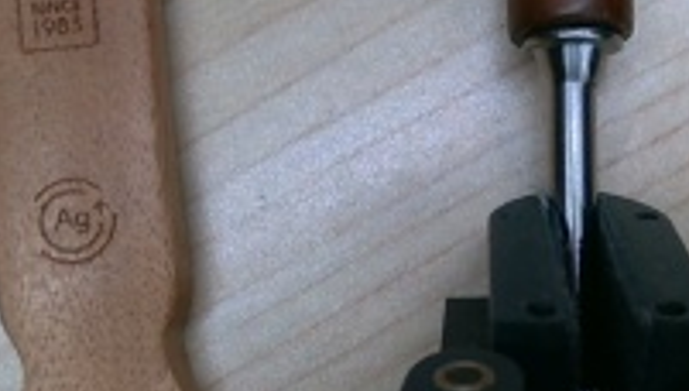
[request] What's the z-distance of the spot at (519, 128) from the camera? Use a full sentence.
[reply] The distance between the lens and the spot at (519, 128) is 111 mm.
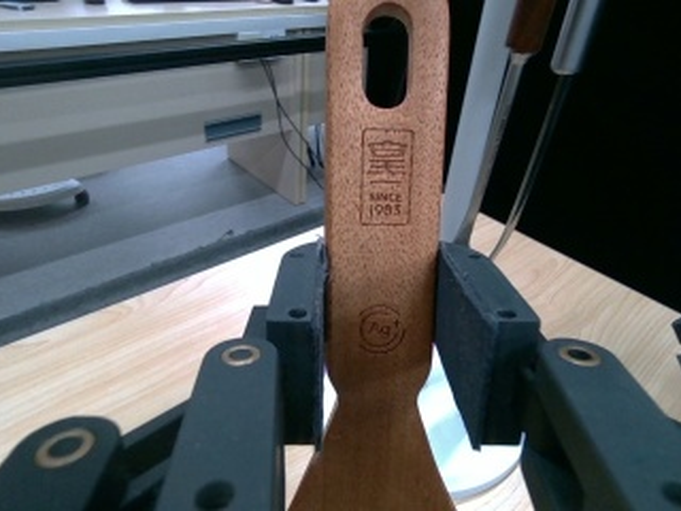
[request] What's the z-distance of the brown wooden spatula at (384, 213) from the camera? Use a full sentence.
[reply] The distance between the lens and the brown wooden spatula at (384, 213) is 97 mm.
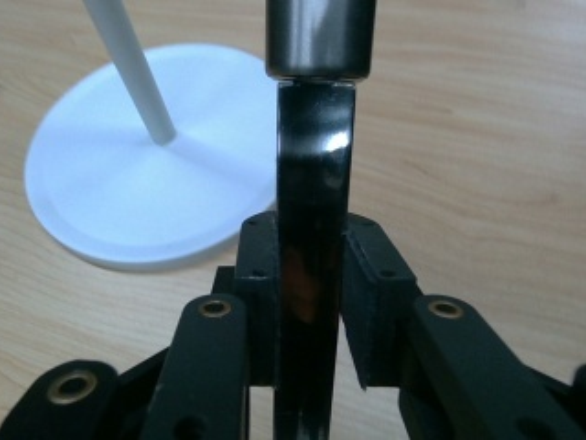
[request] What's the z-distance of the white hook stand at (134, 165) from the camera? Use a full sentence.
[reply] The distance between the lens and the white hook stand at (134, 165) is 279 mm.
